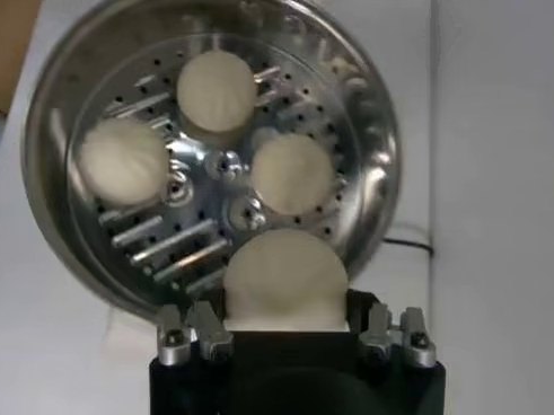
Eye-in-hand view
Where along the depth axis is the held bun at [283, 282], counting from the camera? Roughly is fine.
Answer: 9 inches
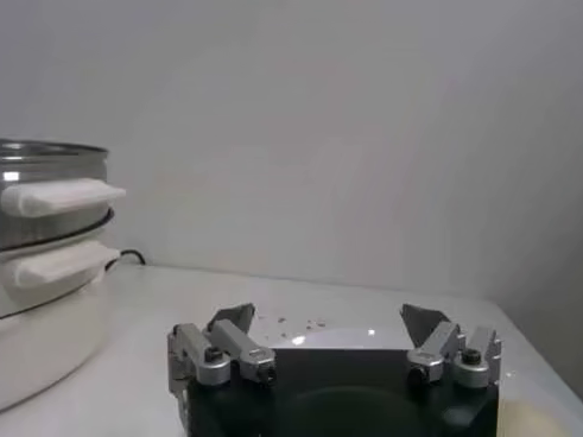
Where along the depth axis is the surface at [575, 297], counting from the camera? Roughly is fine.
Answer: 24 inches
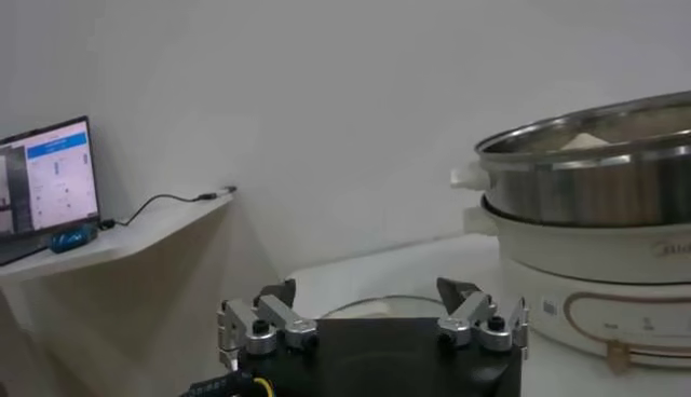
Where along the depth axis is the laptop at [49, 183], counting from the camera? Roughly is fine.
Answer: 31 inches
